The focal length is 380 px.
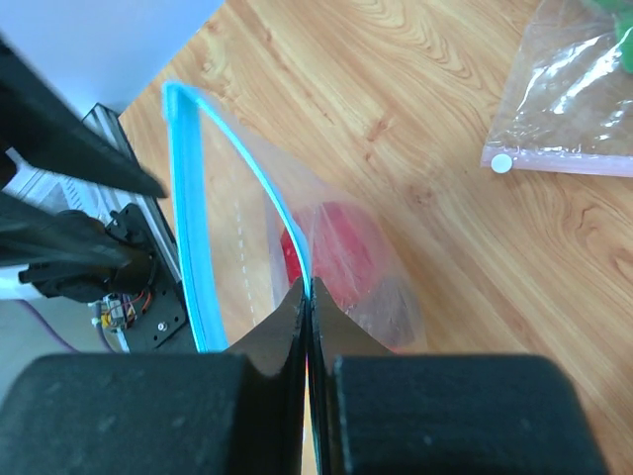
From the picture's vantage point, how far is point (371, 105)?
415 millimetres

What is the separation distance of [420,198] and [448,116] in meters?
0.086

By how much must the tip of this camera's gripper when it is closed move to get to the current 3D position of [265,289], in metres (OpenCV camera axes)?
(-0.051, 0.040, 0.281)

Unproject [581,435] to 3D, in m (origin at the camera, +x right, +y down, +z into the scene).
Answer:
(0.021, 0.016, 0.030)

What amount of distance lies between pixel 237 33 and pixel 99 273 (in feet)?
1.182

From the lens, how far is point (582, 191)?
31.7 cm

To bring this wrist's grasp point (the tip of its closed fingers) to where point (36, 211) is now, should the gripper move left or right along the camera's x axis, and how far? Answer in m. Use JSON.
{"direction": "left", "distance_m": 0.100}

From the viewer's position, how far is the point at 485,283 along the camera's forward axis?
0.338 meters

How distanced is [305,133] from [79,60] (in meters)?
0.375

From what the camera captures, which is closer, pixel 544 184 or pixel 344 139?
pixel 544 184

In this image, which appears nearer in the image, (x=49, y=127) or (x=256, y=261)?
(x=49, y=127)

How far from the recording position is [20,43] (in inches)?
19.69

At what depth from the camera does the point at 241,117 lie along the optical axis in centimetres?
49.0

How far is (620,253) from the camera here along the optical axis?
29.9 centimetres

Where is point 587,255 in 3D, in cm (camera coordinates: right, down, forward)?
(22.4, 1.6, 30.9)

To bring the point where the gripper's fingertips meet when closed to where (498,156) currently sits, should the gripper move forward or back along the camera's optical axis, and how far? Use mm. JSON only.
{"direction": "forward", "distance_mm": 162}

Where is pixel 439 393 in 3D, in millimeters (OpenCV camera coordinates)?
(11, 13, 32)

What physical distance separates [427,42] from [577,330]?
1.013 ft

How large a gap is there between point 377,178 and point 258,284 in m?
0.176

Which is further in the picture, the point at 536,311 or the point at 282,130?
the point at 282,130

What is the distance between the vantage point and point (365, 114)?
1.366 ft

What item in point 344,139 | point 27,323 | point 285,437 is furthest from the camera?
point 27,323

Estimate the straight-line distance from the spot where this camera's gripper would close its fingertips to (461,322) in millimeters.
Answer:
241

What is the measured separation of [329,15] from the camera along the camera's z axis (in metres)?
0.459

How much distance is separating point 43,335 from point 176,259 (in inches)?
11.03

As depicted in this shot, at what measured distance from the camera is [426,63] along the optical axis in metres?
0.396

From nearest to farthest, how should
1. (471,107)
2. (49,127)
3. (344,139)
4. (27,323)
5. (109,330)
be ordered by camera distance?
(49,127) < (471,107) < (344,139) < (109,330) < (27,323)
